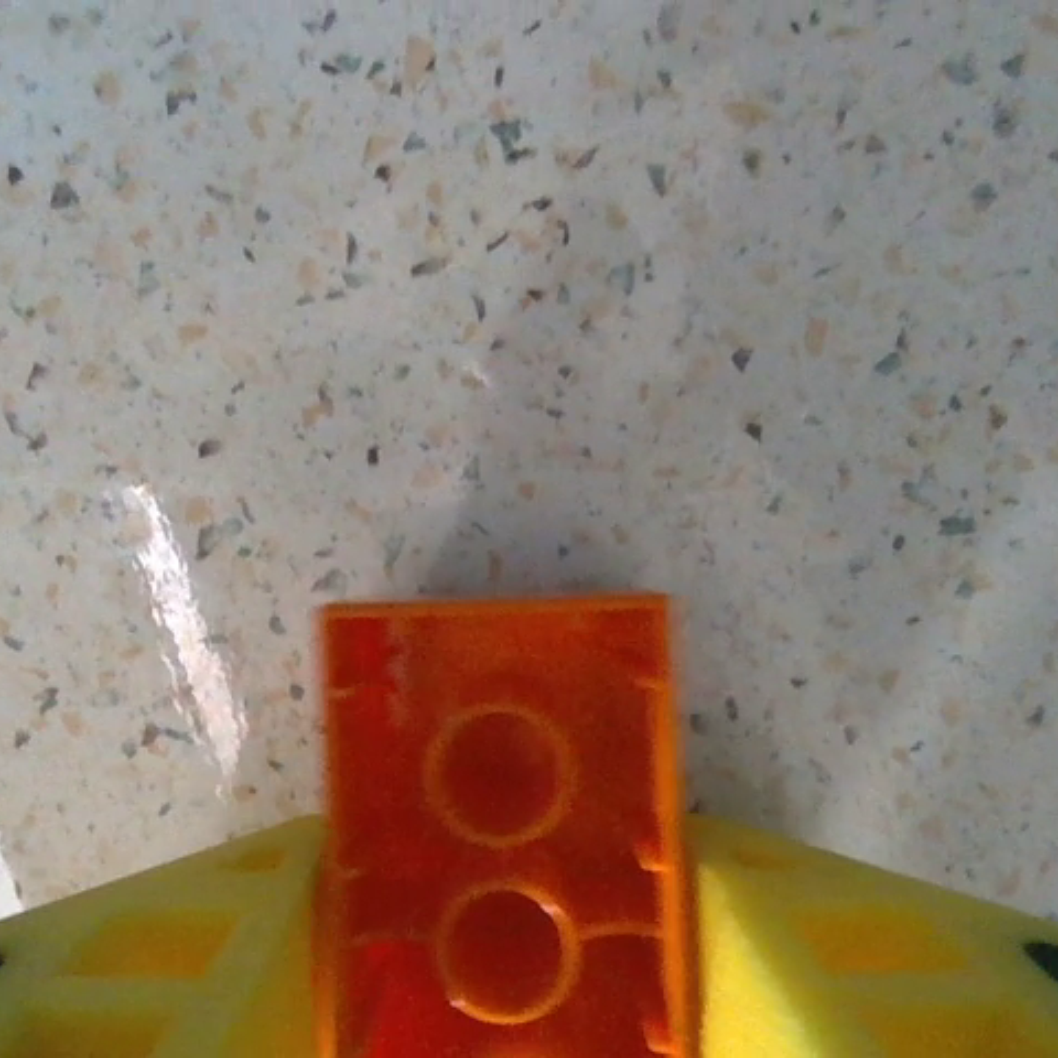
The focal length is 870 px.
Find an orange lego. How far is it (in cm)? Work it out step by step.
Pixel: (503, 887)
Endpoints: (331, 826), (679, 826)
Span in pixels = 679 - 331 = 348 px
Physical span ≈ 3.3 cm
Distance from the camera = focal length · physical span / span in pixels = 870 · 3.3 / 348 = 8.2 cm
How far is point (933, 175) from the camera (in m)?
0.099
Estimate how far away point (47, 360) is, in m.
0.100
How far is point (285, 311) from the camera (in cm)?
10.0
